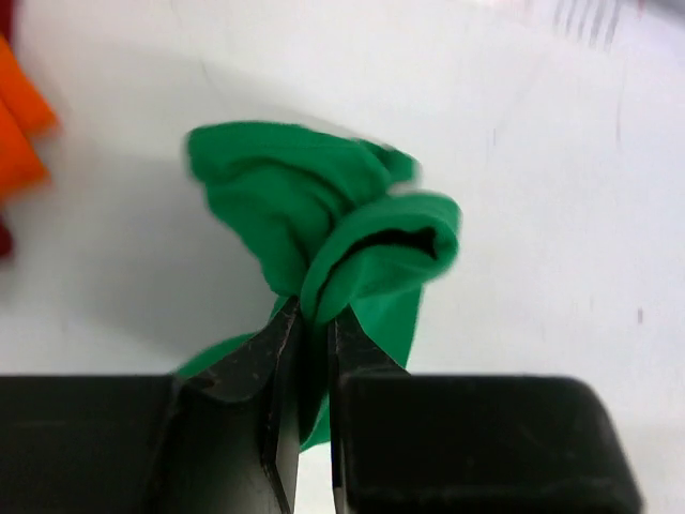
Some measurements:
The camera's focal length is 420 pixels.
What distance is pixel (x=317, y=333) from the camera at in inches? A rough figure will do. 5 inches
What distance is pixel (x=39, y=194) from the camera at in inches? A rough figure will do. 10 inches
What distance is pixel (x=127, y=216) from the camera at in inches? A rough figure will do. 10 inches
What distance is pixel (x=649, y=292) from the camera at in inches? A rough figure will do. 14 inches
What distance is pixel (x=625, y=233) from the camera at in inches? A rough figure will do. 14 inches
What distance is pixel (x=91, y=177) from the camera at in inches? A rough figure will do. 10 inches
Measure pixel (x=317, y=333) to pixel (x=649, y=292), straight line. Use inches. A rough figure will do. 15 inches
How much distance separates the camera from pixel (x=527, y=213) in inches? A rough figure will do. 13 inches
